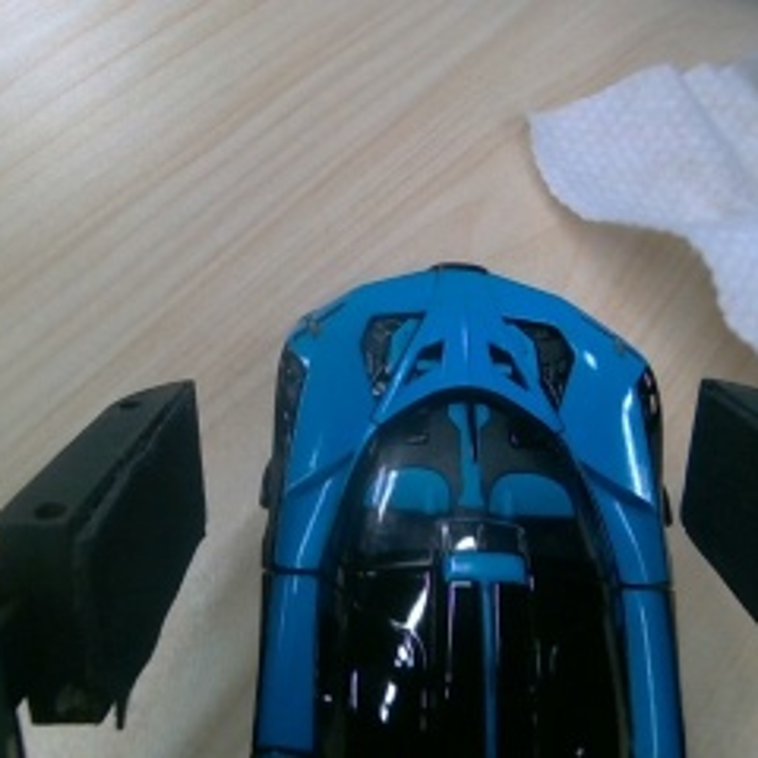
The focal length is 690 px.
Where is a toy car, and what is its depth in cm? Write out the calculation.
Pixel: (465, 522)
Endpoints: (270, 511), (664, 511)
Apparent size = 664 - 270 = 394 px
True size ≈ 6.3 cm
Depth = focal length · true size / apparent size = 690 · 6.3 / 394 = 11.0 cm
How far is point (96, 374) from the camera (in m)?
0.14
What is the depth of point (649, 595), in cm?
10.6
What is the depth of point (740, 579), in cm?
8.5
